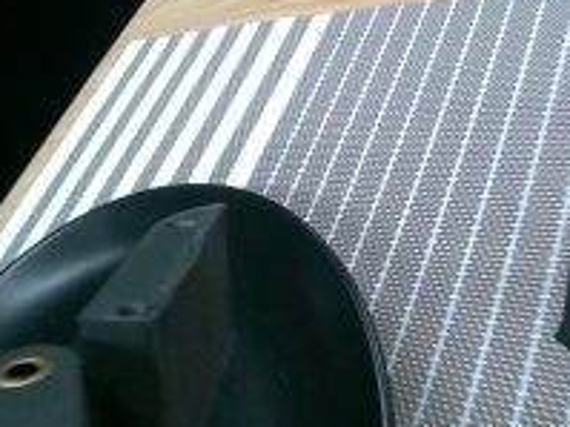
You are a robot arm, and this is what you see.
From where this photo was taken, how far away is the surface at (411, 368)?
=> 17.2 centimeters
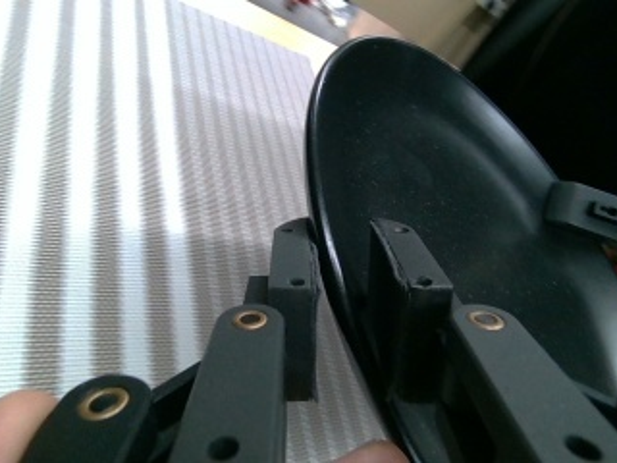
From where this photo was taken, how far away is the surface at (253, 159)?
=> 28.4 centimeters
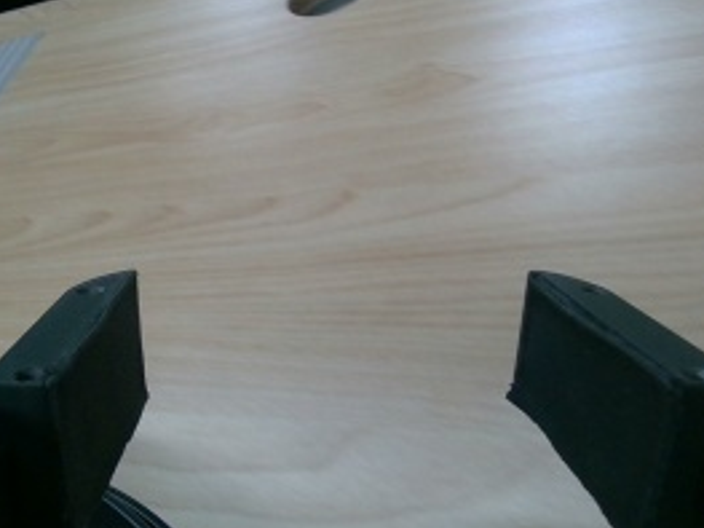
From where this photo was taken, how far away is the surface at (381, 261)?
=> 20.9 centimeters
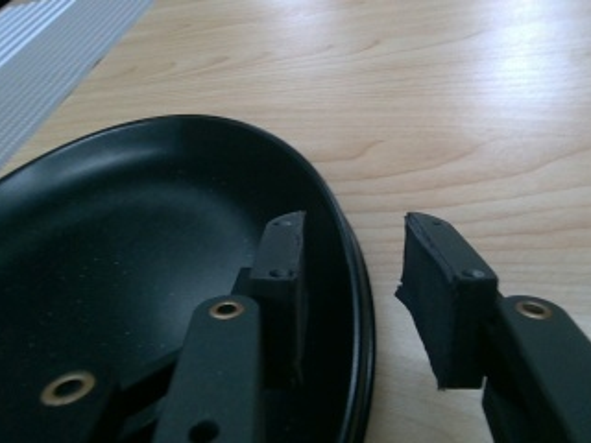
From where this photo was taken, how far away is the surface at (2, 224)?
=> 19.9 centimeters
